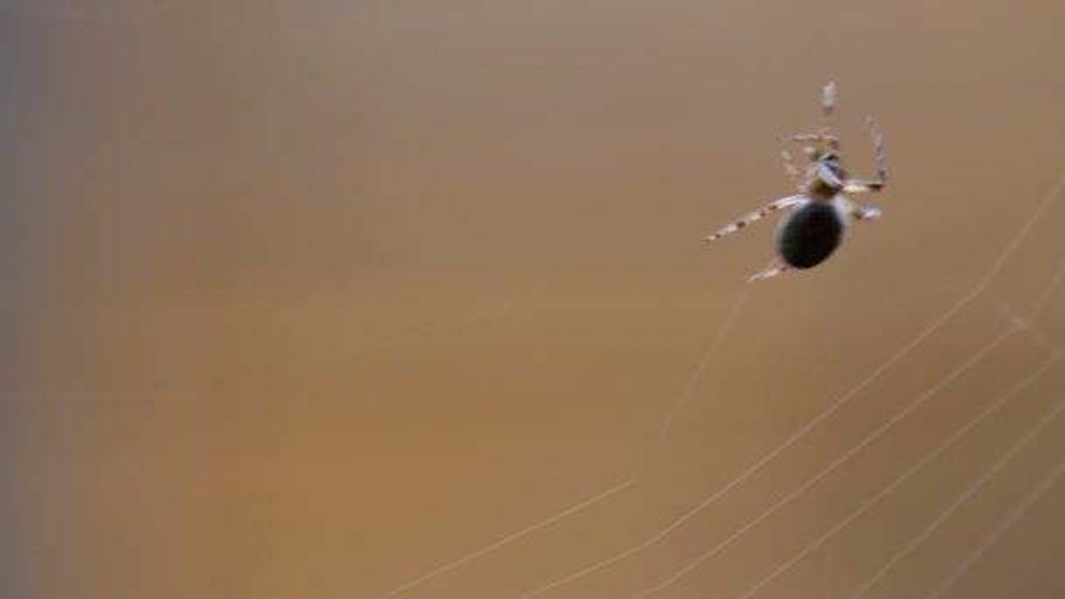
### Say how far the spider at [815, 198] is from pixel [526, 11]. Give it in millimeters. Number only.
35

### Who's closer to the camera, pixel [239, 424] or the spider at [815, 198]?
spider at [815, 198]

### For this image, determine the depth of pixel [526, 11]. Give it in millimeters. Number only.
100

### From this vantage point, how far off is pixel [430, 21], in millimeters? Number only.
100

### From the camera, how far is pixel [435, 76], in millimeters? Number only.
102

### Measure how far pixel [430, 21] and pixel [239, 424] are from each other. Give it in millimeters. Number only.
44

